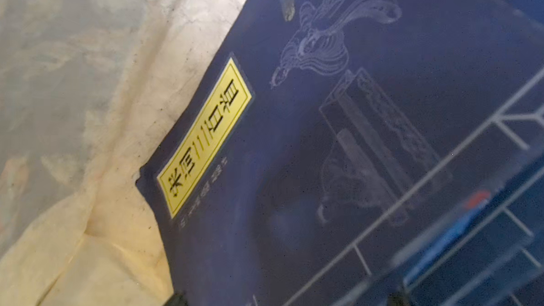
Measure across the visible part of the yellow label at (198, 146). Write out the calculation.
Actual size ~ 7.3 cm
Edge pixels: (166, 200), (241, 77)
Size in the image = sqrt((241 - 166)**2 + (200 - 77)**2) = 144 px
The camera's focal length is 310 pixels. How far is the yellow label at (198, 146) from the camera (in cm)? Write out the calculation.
Depth = focal length * actual size / size in the image = 310 * 7.3 / 144 = 15.7 cm
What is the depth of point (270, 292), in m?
0.100
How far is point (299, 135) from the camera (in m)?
0.108
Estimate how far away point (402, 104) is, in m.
0.083
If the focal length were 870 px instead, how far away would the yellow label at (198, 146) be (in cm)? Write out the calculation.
Depth = focal length * actual size / size in the image = 870 * 7.3 / 144 = 44.1 cm
